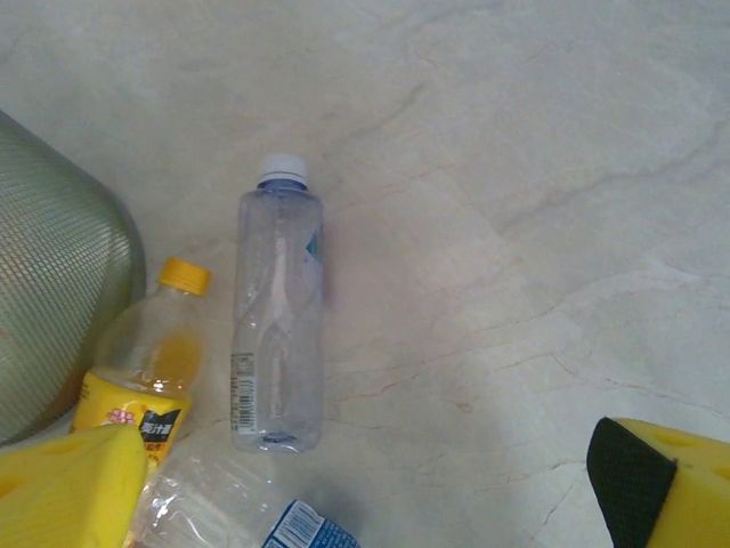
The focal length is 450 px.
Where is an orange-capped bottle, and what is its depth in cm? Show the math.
Position in the image: (143, 377)
Endpoints: (104, 335), (198, 376)
Span in the image = √((198 − 104)² + (376 − 335)²) = 103 px
Real span ≈ 6.0 cm
Distance from the camera = focal length × real span / span in the image = 450 × 6.0 / 103 = 26.2 cm
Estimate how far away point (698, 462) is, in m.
0.070
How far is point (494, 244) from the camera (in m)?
0.306
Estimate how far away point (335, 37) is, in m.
0.352
